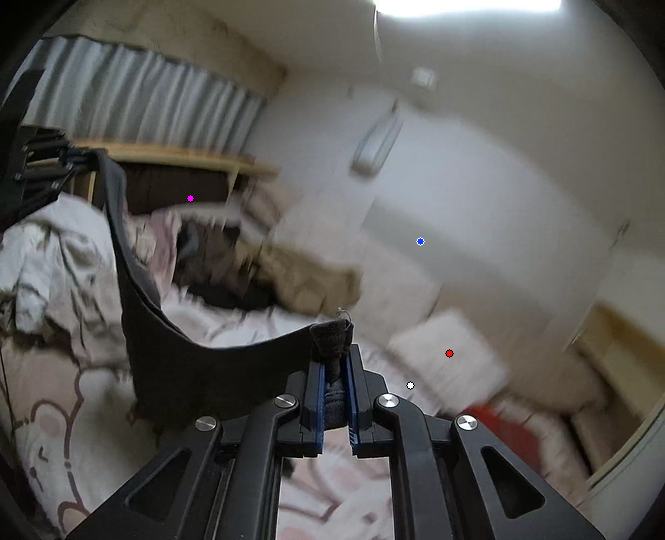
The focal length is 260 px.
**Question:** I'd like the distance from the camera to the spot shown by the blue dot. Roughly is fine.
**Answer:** 1.19 m

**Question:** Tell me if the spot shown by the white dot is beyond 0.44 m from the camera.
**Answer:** Yes

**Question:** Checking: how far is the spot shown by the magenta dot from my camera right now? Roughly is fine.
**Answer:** 0.90 m

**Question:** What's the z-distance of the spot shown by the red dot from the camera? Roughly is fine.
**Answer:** 0.72 m

